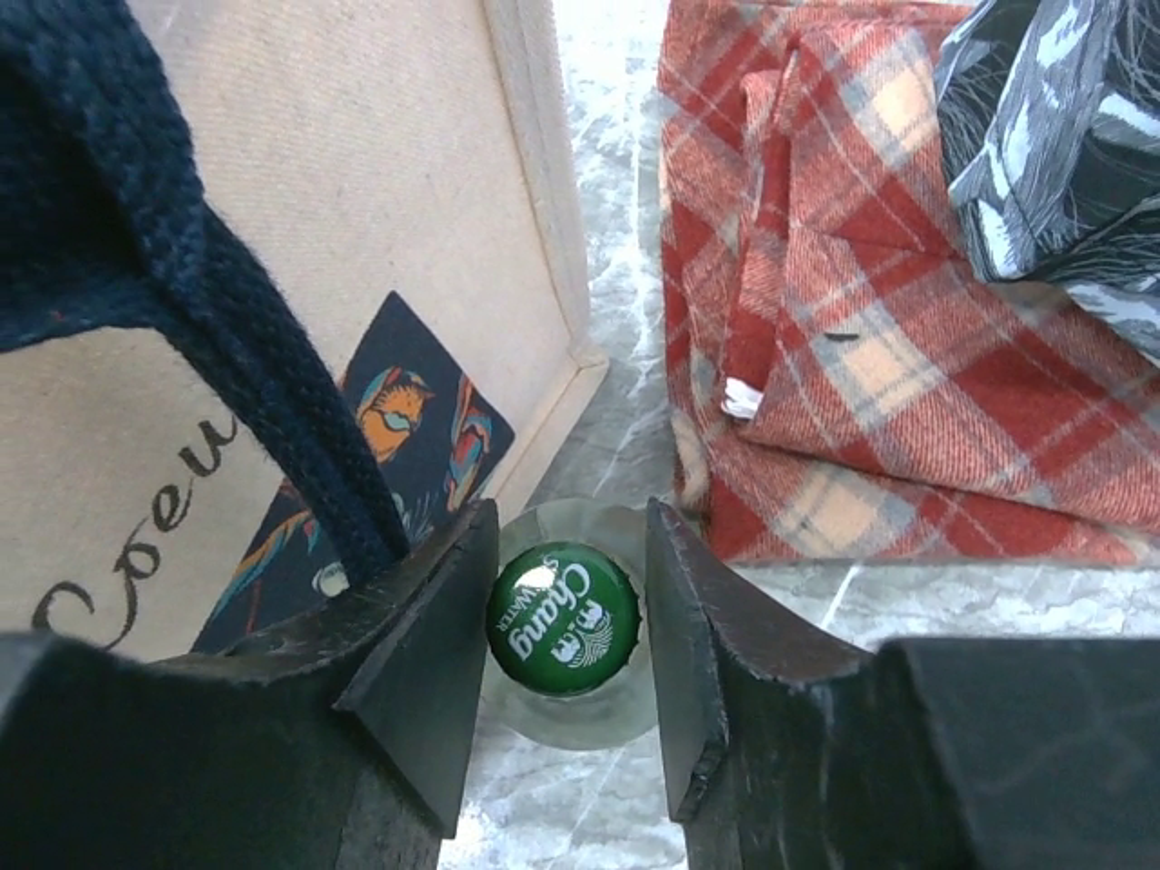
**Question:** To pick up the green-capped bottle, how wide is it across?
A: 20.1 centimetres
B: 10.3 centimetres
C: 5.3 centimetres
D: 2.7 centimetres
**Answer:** D: 2.7 centimetres

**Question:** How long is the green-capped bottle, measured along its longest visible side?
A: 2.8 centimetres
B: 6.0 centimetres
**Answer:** B: 6.0 centimetres

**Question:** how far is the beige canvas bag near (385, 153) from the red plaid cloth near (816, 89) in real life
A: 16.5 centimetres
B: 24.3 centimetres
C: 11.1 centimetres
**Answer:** B: 24.3 centimetres

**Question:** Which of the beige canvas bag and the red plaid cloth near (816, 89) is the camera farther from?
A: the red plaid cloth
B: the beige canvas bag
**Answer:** A: the red plaid cloth

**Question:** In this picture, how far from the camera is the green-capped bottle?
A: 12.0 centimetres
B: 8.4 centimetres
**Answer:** A: 12.0 centimetres

